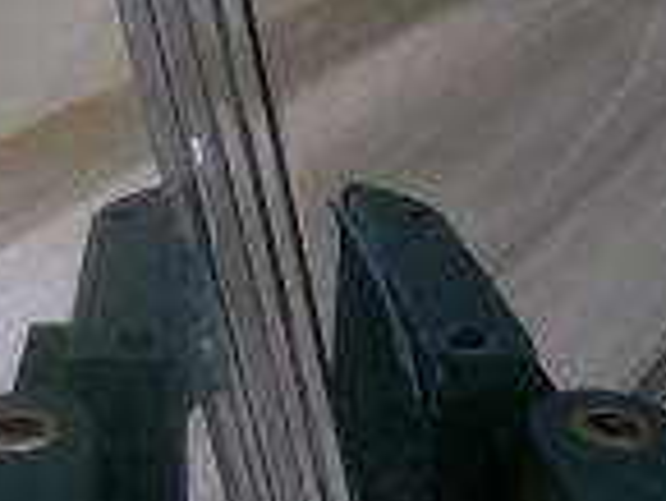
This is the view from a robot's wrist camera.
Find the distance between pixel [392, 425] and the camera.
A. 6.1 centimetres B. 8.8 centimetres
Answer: B
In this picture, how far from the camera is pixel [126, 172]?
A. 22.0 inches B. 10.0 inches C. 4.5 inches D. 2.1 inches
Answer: B
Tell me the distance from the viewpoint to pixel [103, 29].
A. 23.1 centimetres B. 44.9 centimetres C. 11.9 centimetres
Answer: A
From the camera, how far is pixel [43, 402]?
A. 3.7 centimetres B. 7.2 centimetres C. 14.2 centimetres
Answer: B
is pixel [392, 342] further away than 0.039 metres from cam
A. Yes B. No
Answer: A
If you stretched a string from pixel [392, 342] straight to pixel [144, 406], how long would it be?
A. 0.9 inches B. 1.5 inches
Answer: A
